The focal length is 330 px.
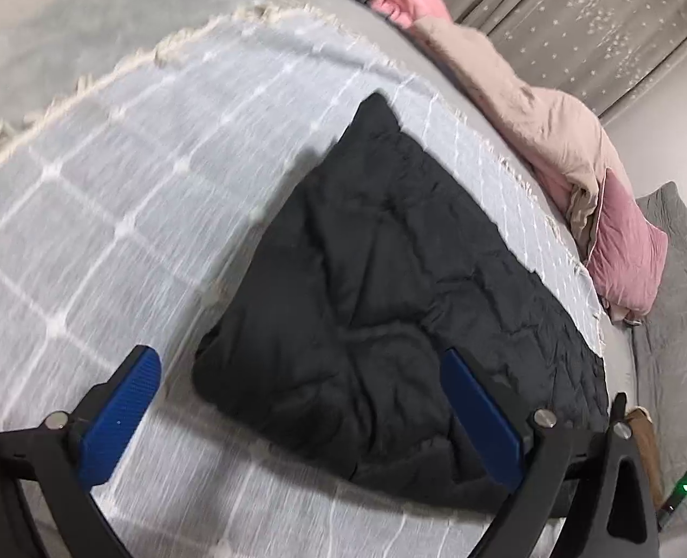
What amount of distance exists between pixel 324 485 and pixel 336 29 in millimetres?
617

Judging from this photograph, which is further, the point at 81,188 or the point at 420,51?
the point at 420,51

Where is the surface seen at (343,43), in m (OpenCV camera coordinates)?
(0.012, -0.377, 0.440)

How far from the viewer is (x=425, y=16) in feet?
2.25

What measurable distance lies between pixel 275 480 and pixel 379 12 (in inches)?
38.85

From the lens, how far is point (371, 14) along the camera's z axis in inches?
25.76

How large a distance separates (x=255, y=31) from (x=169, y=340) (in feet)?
1.21

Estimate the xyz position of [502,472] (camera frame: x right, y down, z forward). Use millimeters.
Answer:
(43, 51, 69)

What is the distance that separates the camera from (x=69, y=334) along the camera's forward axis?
0.12m

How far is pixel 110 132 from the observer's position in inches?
6.64

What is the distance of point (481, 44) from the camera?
2.725ft

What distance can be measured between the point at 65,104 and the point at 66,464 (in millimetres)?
240

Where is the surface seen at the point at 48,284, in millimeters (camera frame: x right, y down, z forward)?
(-150, 6, 121)

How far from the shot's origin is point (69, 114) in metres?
0.15

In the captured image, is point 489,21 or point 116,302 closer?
point 116,302

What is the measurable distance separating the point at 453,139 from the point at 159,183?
19.37 inches

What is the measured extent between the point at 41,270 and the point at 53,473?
0.14 meters

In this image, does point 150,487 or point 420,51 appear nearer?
point 150,487

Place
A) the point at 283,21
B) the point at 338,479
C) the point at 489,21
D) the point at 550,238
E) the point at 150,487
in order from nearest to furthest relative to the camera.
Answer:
the point at 150,487 < the point at 338,479 < the point at 283,21 < the point at 550,238 < the point at 489,21

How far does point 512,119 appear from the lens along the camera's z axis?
2.570 feet

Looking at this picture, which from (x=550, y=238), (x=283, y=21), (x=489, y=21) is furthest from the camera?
(x=489, y=21)

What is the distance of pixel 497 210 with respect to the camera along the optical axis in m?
0.51

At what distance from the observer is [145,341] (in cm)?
14.8
